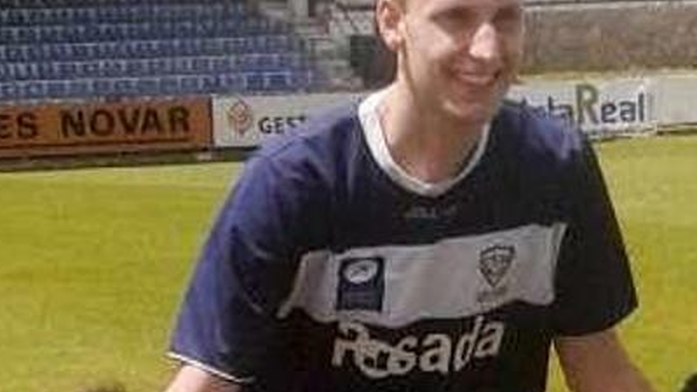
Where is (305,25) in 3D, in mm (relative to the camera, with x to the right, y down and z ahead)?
(-958, -3836, 46107)

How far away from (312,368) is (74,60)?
39.3 metres

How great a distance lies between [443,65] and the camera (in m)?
3.66

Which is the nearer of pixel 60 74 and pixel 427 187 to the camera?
pixel 427 187

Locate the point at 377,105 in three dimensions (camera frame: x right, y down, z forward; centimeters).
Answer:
(6, -18, 400)

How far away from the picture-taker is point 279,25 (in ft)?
150

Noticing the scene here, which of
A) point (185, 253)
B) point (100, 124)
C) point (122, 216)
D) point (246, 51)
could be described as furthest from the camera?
point (246, 51)

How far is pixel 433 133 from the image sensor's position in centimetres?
391

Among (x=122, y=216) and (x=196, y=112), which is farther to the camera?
(x=196, y=112)

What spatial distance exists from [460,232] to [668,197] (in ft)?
66.3

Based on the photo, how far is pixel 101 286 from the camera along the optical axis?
16988 mm

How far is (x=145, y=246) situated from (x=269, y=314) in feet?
53.3

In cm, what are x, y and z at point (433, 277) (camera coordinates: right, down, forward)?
(16, 16, 395)

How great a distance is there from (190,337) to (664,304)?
454 inches

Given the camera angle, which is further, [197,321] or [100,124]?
[100,124]

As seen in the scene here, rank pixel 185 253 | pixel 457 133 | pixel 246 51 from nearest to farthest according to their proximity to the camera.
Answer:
pixel 457 133, pixel 185 253, pixel 246 51

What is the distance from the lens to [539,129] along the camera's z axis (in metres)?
4.08

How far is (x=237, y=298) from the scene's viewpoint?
12.9 feet

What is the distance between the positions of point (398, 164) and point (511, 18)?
17.3 inches

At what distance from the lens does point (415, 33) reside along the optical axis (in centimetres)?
367

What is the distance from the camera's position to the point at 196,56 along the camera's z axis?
143ft

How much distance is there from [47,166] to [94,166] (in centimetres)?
93

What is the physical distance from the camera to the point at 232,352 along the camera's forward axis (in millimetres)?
3954
